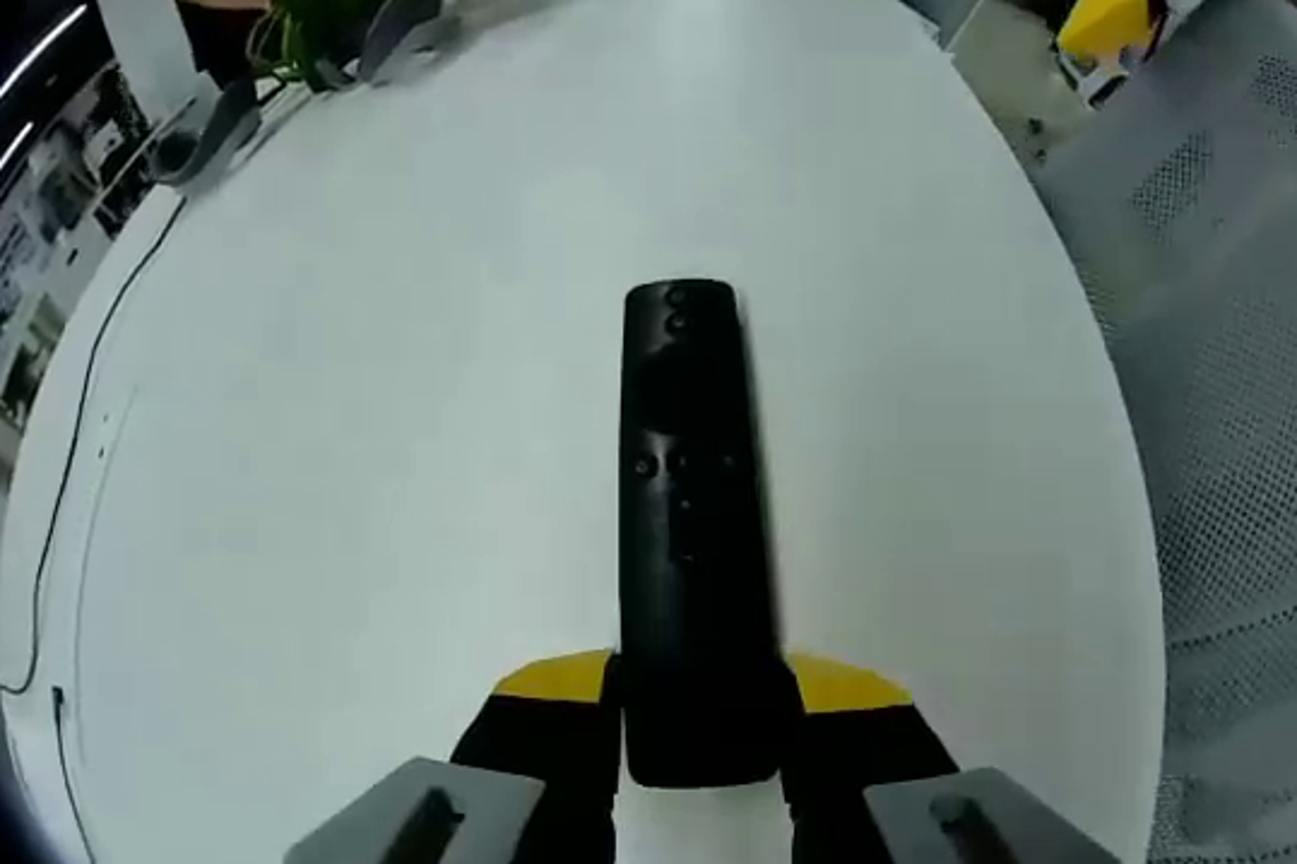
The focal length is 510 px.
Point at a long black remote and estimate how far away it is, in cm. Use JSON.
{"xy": [706, 684], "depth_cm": 10.1}
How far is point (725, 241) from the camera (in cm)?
19.6
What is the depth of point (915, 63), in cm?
29.7
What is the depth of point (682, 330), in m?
0.144
